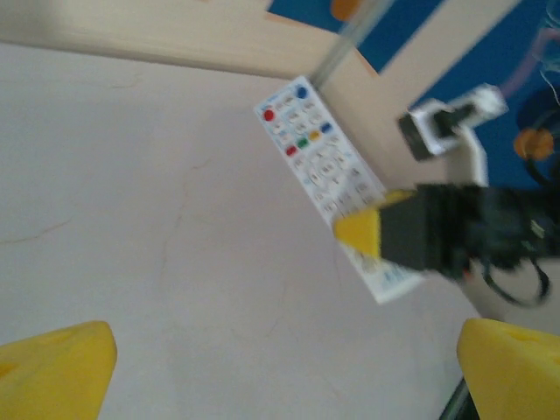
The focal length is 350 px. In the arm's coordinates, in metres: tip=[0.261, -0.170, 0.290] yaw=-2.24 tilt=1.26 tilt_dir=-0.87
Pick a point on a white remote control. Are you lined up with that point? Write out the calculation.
White remote control: at (339, 183)
Where the gripper would land if it went straight down: below the image
Gap right in the image ~ 0.080 m
Gap up in the image ~ 0.157 m
Image right, in the arm's axes = (cos(yaw), sin(yaw)) = (cos(-2.24), sin(-2.24)) = (-0.620, -0.784)
Image up, in the arm's axes = (-sin(yaw), cos(yaw)) = (0.784, -0.620)
Move = gap right * image right + gap up * image up = 0.080 * (-0.620, -0.784) + 0.157 * (0.784, -0.620) = (0.073, -0.160) m
Goal = tip + move = (0.261, -0.170) + (0.073, -0.160) = (0.334, -0.330) m
Distance to move = sqrt(0.073**2 + (-0.160)**2) = 0.176 m
Lined up (within 0.02 m)? 0.176 >= 0.02, so no
